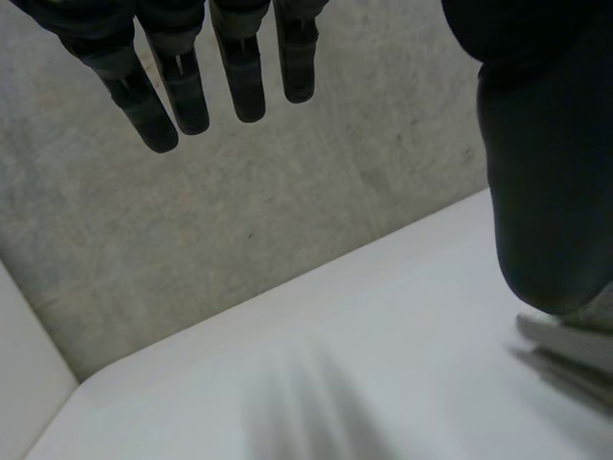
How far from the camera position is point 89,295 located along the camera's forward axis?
60.7cm

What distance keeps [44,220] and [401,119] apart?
605mm

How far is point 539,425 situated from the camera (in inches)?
8.35

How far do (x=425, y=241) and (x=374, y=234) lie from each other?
0.124 meters

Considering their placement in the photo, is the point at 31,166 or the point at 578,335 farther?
the point at 31,166

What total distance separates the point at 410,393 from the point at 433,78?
560mm

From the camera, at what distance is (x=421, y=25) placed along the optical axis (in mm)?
636

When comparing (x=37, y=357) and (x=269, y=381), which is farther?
(x=37, y=357)

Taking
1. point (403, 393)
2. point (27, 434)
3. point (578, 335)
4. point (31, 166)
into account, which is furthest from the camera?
point (31, 166)

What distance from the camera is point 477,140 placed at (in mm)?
686

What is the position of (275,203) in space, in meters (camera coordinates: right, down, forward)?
(-0.054, -0.050, 0.639)

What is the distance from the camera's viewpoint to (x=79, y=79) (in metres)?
0.557

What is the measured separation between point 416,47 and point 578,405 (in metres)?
0.597

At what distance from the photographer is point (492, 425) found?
22.5 cm

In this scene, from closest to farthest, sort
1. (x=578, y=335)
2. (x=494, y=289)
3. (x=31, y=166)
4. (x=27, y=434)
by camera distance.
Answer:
(x=578, y=335), (x=494, y=289), (x=27, y=434), (x=31, y=166)

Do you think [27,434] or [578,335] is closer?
[578,335]

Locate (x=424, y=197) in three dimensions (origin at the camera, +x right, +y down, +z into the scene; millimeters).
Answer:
(214, -65, 686)

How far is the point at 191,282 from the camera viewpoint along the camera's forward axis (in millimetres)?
633

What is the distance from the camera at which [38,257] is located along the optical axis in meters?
0.584

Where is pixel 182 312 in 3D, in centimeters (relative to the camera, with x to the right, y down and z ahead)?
(-21.3, 13.6, 63.8)

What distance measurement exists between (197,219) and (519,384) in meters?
0.507

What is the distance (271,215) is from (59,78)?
376 millimetres

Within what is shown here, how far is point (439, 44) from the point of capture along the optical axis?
0.646 metres
